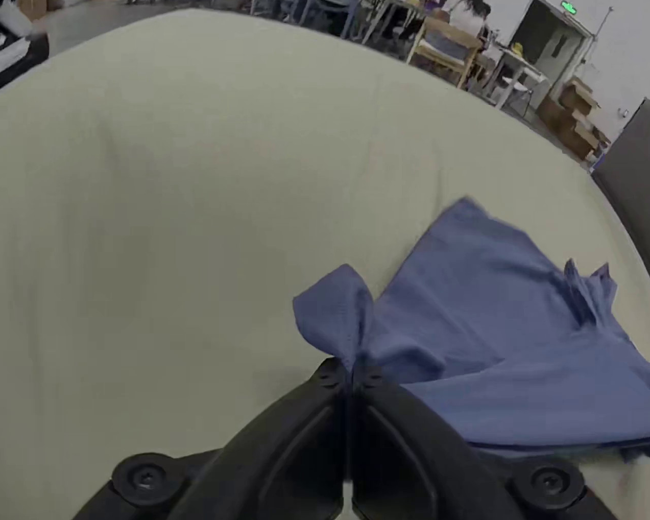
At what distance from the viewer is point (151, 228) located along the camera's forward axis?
26.0 cm

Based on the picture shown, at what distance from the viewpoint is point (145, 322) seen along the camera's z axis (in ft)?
0.690

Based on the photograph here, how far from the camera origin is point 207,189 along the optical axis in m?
0.306

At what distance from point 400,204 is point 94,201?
37.9 cm

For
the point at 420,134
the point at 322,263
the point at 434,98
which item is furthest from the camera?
the point at 434,98

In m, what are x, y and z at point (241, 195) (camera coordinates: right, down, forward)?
(-0.094, -0.071, 0.313)

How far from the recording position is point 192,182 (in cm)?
30.8

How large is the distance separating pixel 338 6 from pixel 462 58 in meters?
1.275

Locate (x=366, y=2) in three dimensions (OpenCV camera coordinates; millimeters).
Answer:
(382, -2741, 2263)

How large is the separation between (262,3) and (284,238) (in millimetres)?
4137

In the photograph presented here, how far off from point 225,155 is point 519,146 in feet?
2.736

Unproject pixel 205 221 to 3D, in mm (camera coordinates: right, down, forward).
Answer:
(-123, -38, 281)

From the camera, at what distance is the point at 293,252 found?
0.287m

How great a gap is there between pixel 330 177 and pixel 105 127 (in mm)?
351

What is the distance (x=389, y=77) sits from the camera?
2.377ft

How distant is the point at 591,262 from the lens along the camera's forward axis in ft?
1.459

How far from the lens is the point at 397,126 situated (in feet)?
1.689

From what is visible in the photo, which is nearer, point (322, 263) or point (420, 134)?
point (322, 263)

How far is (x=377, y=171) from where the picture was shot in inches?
15.79

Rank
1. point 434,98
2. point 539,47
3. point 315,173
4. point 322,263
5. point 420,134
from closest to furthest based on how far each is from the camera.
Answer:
point 322,263
point 315,173
point 420,134
point 434,98
point 539,47

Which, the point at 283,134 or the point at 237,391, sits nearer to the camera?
the point at 237,391

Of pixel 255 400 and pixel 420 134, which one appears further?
pixel 420 134

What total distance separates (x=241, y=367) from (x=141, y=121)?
1.251 feet
